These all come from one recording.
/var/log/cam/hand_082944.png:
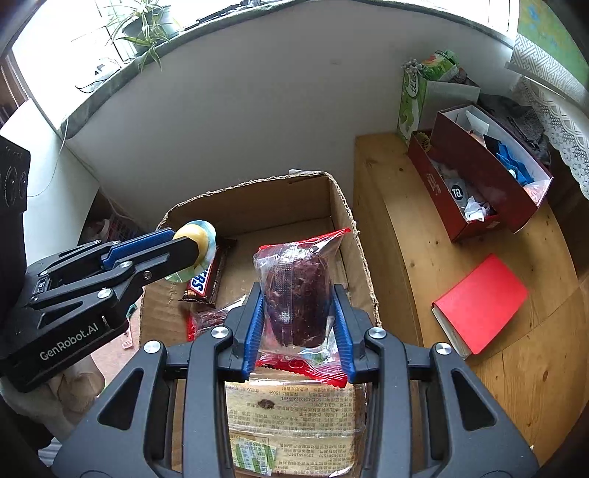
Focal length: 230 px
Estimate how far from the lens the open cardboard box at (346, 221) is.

16.2 centimeters.

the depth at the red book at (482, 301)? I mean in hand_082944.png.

32.2 centimeters.

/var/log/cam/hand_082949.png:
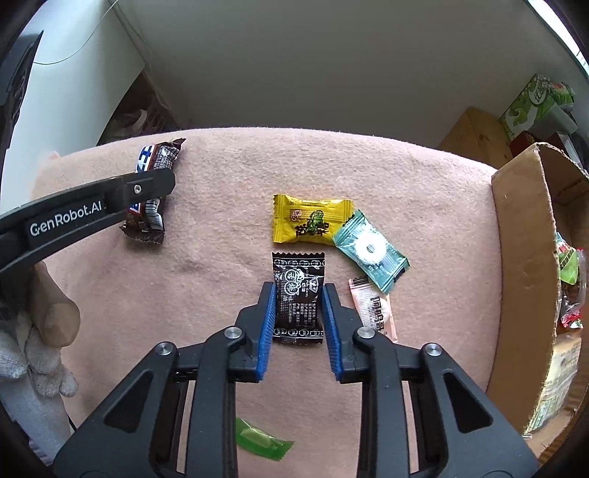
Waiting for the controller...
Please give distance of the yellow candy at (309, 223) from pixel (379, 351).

7.7 centimeters.

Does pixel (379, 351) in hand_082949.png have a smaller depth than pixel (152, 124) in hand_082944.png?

Yes.

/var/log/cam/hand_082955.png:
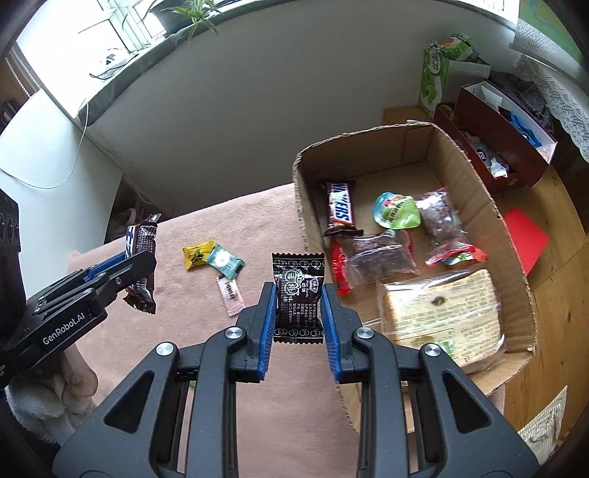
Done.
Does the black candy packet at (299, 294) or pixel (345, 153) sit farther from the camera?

Pixel (345, 153).

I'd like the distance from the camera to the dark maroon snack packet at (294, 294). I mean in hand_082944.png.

9.7 centimeters.

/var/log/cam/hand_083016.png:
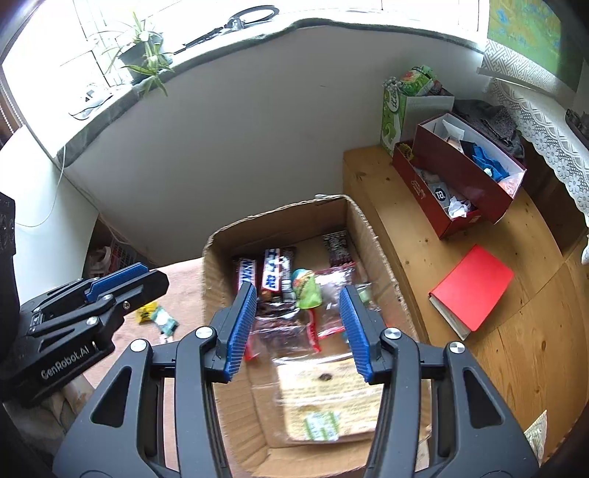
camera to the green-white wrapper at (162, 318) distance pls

25.7 centimeters.

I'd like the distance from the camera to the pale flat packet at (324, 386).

16.3 centimeters.

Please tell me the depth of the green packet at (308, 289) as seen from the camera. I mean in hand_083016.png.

21.7 centimeters.

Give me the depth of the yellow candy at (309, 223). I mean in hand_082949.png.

12.5 centimeters.

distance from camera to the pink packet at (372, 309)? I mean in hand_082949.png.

11.7 centimeters.

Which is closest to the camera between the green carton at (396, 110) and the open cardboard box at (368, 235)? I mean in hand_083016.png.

The open cardboard box.

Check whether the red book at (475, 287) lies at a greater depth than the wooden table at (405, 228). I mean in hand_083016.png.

No.

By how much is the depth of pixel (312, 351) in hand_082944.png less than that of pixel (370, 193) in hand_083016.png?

52.9 centimeters.

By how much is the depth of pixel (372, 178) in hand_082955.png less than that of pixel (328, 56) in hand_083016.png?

20.1 centimeters.

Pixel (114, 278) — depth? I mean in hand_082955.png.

11.8 centimeters.

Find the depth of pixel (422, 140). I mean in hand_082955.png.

21.3 centimeters.

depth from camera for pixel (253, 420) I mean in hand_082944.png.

11.6 centimeters.

